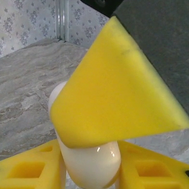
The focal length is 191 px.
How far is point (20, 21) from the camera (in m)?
0.664
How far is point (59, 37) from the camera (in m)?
0.865
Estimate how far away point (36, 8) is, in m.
0.708
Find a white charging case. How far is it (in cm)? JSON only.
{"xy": [89, 162], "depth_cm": 6.3}
